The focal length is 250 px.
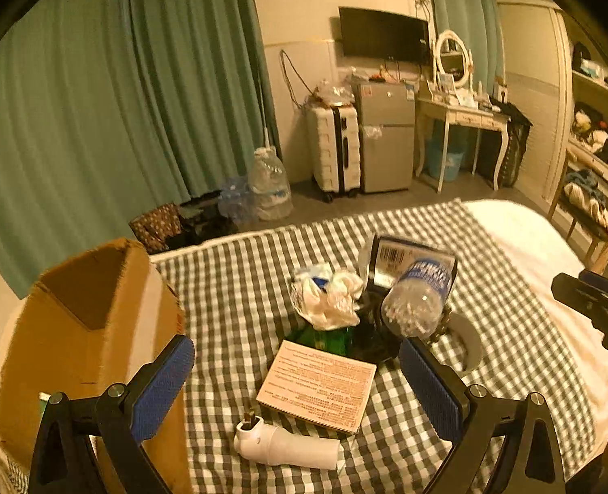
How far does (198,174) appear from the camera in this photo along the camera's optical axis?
5.949ft

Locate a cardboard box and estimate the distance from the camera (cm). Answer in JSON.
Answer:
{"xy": [87, 337], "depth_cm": 27.5}

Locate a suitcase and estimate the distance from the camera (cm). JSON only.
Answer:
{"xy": [334, 150], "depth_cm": 143.3}

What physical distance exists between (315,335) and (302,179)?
179.2 cm

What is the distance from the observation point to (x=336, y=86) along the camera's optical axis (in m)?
1.337

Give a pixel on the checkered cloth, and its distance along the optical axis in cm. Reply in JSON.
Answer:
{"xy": [241, 281], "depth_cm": 35.5}

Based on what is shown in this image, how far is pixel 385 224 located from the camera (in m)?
0.408

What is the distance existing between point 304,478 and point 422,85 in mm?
2116

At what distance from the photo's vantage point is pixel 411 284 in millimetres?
225

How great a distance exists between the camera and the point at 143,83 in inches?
47.97

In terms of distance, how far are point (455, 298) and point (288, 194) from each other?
4.361 ft

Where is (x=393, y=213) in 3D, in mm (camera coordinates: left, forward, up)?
(-160, 425, 62)

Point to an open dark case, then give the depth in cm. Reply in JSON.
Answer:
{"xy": [407, 256], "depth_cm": 27.5}

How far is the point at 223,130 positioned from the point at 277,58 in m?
0.678

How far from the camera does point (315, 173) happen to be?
5.656 feet

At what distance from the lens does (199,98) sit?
4.783 ft

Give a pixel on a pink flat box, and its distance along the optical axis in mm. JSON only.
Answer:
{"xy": [317, 384], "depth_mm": 210}

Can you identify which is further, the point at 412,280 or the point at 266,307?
the point at 266,307

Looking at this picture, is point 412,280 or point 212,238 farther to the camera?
point 212,238

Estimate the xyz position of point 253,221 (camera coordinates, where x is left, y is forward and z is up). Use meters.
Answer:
(0.314, 1.531, 0.162)

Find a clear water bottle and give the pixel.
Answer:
(417, 301)

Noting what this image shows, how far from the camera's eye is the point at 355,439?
0.183 meters

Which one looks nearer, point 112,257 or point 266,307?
point 112,257
